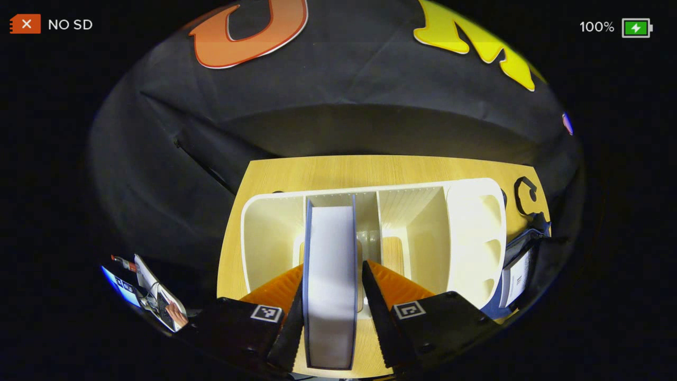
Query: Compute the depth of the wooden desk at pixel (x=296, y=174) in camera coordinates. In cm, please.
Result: 42.3
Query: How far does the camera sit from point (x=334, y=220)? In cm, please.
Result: 14.0
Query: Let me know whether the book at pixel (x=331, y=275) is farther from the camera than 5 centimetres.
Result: yes
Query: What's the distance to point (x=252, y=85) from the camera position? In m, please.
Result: 0.217
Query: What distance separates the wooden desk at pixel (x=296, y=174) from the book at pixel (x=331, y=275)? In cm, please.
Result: 35.1
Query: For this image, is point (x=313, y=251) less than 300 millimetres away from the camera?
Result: yes
